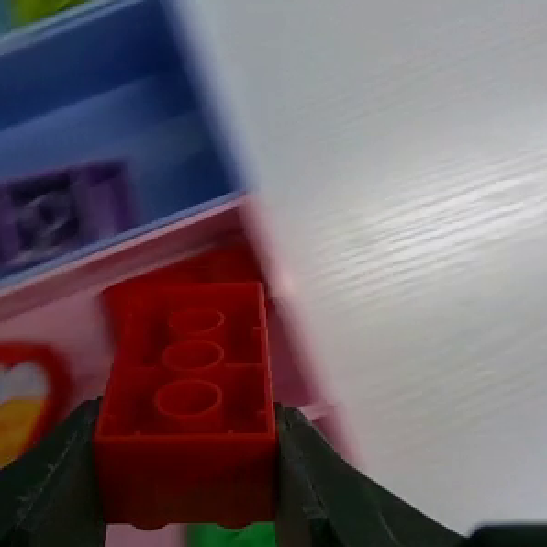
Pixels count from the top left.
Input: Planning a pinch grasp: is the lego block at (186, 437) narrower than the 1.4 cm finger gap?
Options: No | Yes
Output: No
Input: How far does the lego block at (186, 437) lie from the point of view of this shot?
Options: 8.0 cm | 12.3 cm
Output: 12.3 cm
